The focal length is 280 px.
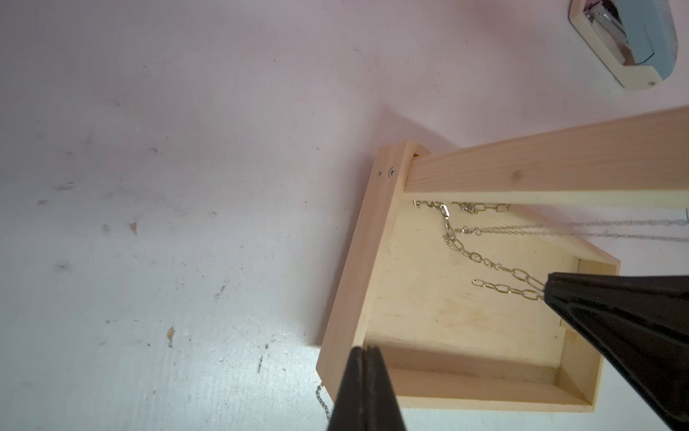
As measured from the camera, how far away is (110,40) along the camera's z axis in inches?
6.20

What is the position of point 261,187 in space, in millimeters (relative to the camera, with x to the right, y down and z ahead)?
(-54, -17, 189)

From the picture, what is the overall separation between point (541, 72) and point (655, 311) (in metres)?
0.26

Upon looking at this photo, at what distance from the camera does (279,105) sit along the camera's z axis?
0.19m

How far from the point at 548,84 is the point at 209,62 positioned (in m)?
0.33

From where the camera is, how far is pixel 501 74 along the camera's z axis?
0.26 meters

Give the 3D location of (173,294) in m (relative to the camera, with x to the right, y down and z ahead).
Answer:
(-0.100, 0.043, 0.174)

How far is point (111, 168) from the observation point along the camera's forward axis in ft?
0.53

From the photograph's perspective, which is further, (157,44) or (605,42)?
(605,42)

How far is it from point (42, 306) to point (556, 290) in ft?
0.89

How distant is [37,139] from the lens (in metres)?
0.15

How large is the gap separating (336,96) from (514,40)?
20.7 centimetres

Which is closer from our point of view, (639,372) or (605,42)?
(639,372)

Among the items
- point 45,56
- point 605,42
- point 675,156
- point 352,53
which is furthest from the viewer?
point 605,42

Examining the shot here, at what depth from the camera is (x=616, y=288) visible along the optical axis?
129 mm

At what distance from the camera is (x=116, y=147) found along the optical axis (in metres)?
0.16

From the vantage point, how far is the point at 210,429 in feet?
0.60

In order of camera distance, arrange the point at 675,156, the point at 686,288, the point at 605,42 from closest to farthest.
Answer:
the point at 675,156 → the point at 686,288 → the point at 605,42

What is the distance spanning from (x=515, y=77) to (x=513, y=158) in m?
0.21

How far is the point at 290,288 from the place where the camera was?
0.651 feet

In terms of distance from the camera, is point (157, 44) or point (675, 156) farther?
point (157, 44)

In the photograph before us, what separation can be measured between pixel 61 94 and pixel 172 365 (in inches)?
5.89

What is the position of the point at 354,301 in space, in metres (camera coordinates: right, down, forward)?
(0.007, 0.049, 0.172)
